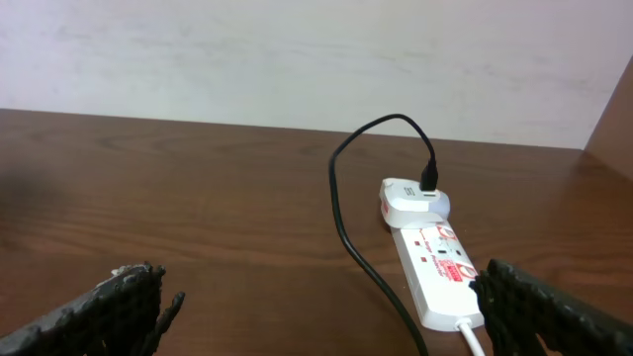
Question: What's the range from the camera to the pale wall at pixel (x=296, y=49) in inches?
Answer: ~21.7in

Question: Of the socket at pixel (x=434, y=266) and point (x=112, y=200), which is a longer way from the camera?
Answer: point (x=112, y=200)

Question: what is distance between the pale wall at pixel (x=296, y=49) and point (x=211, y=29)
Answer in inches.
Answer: ~5.7in

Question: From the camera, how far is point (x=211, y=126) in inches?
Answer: ~23.7in

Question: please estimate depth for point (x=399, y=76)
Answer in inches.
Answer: ~22.5in

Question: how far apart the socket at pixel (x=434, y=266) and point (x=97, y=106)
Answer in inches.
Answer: ~25.0in

